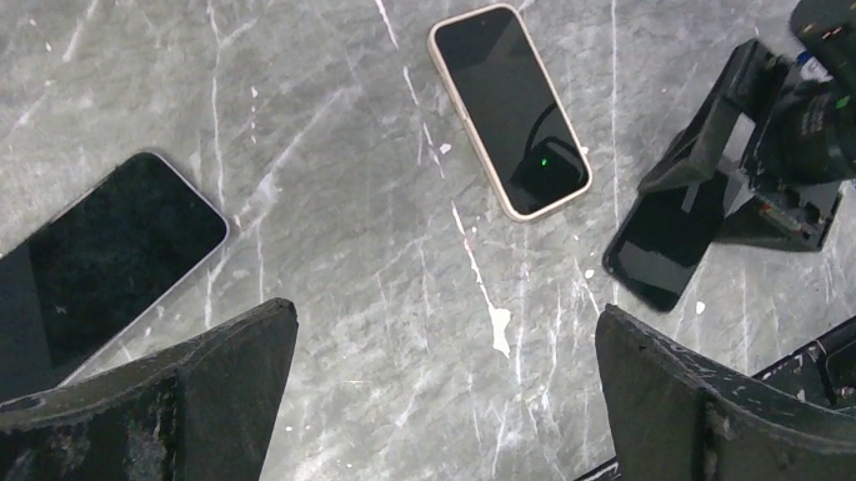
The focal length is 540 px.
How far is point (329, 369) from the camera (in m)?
0.338
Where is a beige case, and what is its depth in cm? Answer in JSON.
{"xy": [432, 45], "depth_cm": 37.3}
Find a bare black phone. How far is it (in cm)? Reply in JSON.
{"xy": [71, 287], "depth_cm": 29.0}
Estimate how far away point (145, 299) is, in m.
0.300
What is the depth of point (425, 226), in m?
0.368
